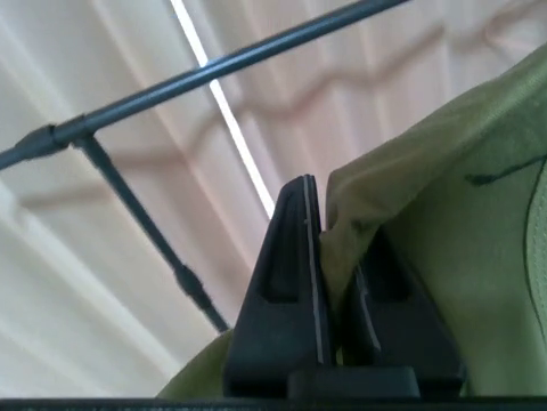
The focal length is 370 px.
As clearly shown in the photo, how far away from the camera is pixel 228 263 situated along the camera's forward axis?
2.909 feet

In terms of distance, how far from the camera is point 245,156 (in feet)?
2.247

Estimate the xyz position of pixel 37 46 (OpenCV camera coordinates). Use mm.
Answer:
(-336, -227, 550)

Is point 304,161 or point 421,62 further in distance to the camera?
point 304,161

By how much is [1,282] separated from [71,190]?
279 millimetres

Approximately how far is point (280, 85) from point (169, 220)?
13.20 inches

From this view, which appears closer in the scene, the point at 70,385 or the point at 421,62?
the point at 421,62

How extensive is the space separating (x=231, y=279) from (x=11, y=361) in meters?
0.561

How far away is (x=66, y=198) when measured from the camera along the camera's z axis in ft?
2.293

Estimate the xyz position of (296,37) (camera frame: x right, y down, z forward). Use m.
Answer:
(0.027, -0.195, 0.433)

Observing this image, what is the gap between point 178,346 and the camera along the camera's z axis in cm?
97.0

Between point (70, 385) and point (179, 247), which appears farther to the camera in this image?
point (70, 385)

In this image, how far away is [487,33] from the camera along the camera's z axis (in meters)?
0.657

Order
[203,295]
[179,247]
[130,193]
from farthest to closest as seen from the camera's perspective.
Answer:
[179,247] > [203,295] > [130,193]

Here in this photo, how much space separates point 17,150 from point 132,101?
0.152 m

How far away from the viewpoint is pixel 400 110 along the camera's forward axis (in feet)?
2.371

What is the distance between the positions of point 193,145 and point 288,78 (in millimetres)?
212

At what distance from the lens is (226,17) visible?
57.1cm

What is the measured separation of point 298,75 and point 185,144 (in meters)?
0.242

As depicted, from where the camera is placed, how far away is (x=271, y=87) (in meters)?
0.677

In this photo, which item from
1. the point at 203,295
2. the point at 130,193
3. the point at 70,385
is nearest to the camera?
the point at 130,193

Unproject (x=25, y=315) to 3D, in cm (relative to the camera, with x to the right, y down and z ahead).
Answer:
(-54.0, 24.0, 84.4)

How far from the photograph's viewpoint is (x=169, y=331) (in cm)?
93.7
